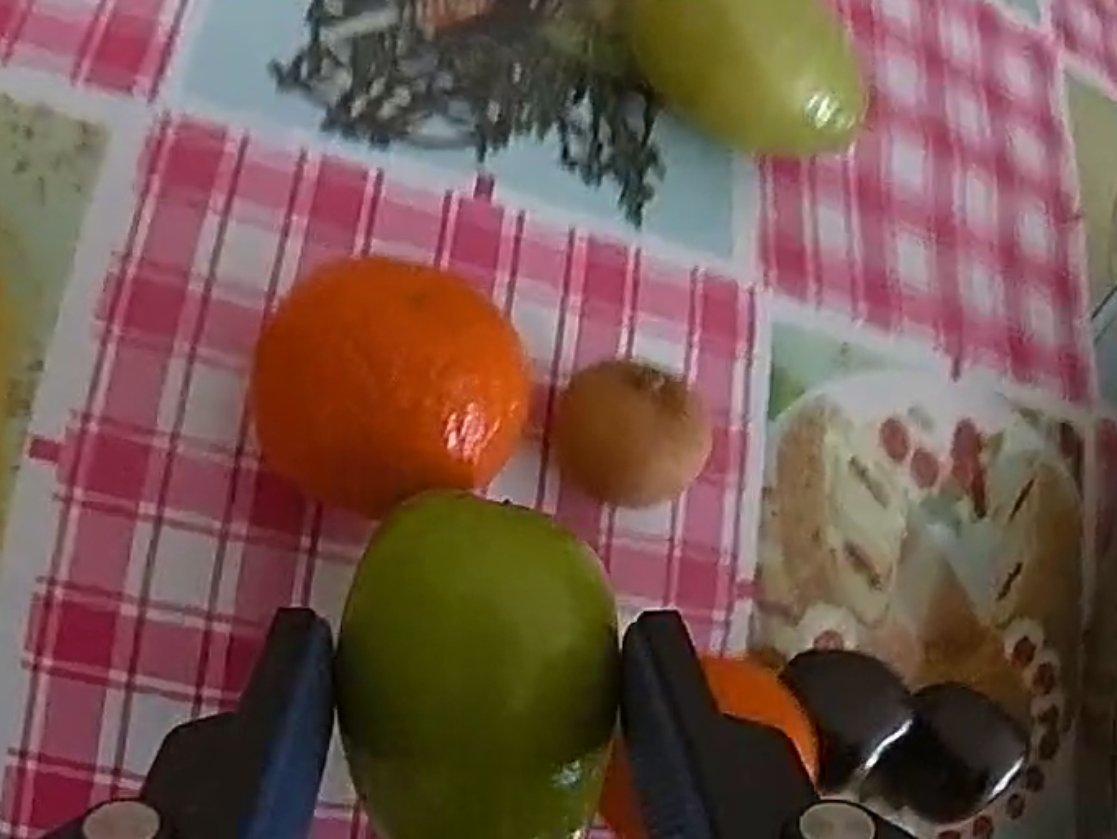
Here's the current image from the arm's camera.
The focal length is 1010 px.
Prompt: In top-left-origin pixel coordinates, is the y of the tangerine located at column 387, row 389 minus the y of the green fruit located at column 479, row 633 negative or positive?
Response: Negative.

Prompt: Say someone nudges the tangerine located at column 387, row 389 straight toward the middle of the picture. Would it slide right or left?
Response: Right.

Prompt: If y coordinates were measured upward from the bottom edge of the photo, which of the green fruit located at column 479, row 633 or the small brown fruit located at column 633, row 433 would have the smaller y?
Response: The green fruit.

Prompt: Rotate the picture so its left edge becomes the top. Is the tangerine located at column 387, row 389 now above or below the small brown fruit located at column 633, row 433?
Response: Above.

